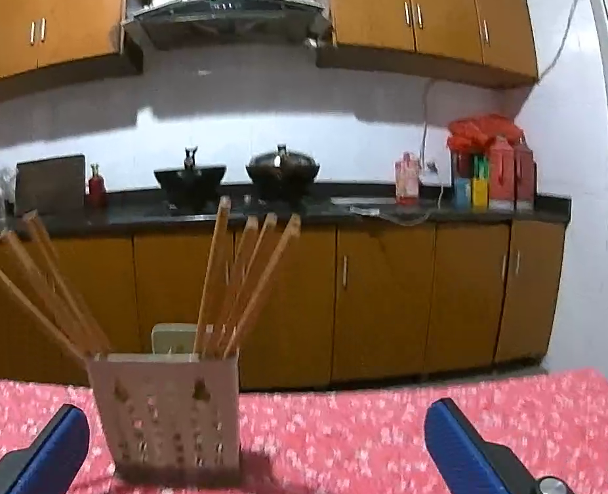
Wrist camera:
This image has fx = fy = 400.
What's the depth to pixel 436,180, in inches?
83.6 in

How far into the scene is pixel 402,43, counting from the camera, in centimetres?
162.2 cm

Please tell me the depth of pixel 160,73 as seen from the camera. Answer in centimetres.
183.0 cm

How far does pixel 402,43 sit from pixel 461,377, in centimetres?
153.9 cm

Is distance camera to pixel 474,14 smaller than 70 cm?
No

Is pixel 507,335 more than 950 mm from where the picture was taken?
Yes

